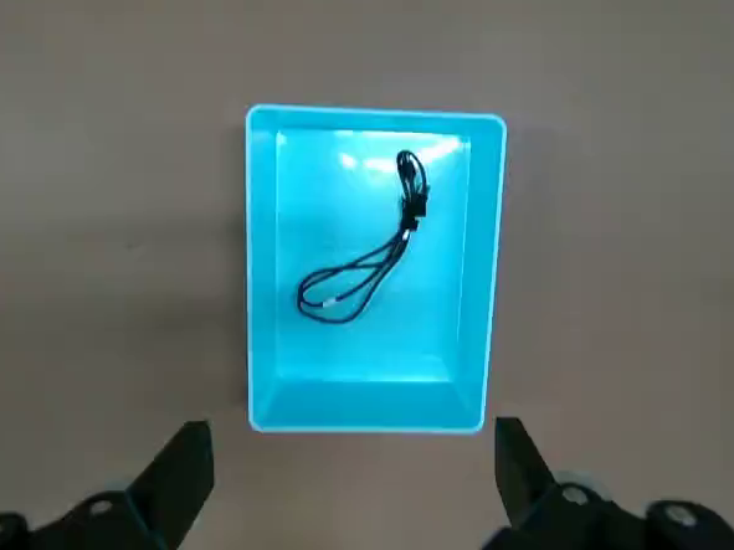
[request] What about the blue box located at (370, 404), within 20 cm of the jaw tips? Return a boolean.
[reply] false
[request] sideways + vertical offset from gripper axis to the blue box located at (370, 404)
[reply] 0.8 cm left, then 15.8 cm down
